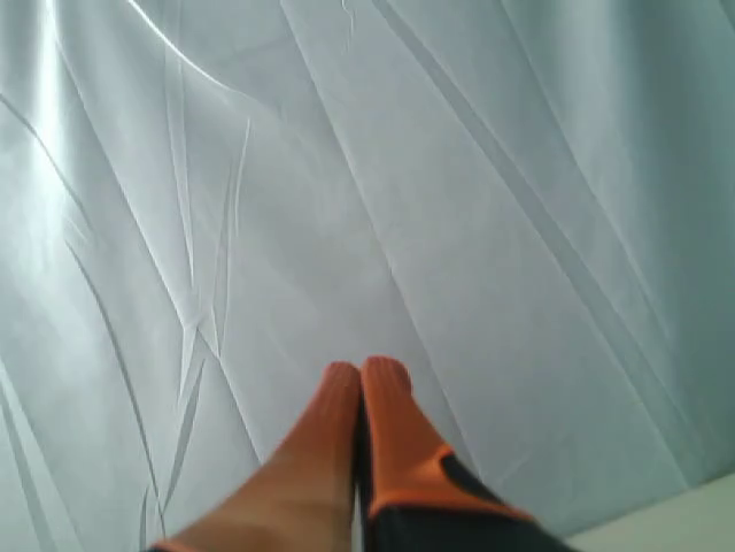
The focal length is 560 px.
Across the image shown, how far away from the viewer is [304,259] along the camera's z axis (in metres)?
0.735

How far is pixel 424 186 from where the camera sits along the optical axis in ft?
2.383

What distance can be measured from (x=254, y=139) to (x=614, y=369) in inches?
21.27

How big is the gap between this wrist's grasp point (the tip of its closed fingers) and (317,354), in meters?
0.621

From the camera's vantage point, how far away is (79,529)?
0.746 metres

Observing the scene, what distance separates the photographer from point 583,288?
70.9cm

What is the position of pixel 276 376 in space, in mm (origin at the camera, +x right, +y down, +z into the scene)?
(-116, 162, 733)

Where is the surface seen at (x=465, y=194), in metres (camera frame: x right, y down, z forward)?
(0.127, -0.072, 0.723)

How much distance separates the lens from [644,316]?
0.702m

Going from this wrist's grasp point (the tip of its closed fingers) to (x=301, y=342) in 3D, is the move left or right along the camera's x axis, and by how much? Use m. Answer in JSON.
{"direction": "left", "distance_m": 0.083}

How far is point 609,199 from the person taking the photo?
708 mm

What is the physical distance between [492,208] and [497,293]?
108mm

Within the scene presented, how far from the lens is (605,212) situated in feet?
2.325

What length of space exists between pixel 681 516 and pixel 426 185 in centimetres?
47.9

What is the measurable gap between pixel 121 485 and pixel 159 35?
59.4cm

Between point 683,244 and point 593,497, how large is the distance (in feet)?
1.077

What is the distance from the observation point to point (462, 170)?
723 mm

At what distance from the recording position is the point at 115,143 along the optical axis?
76.4cm

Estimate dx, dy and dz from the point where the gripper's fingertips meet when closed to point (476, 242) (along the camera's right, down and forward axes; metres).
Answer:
(0.140, -0.044, 0.601)

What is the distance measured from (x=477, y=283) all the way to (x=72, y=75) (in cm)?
61.1

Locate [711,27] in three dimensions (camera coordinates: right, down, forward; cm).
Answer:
(41.9, -27.2, 69.3)

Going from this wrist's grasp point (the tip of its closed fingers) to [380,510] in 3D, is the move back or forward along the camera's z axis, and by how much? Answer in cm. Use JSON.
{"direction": "back", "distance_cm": 5.2}
